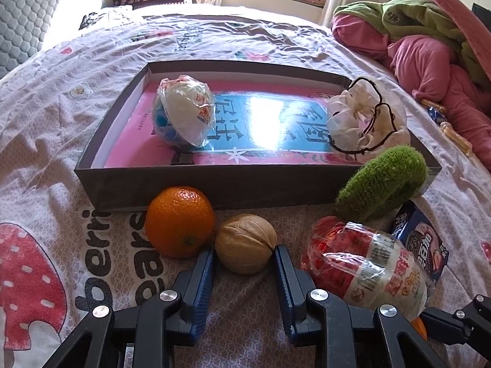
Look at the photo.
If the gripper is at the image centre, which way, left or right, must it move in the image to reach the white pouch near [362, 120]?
right
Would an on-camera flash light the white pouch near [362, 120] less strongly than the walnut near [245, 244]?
yes
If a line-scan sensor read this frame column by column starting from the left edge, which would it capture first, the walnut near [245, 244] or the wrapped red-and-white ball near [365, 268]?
the walnut
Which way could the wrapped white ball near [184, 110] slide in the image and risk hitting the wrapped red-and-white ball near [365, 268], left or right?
right
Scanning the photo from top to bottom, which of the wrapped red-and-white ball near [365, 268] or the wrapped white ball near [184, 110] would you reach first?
the wrapped white ball
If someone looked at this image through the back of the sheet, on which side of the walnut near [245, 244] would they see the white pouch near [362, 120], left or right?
left
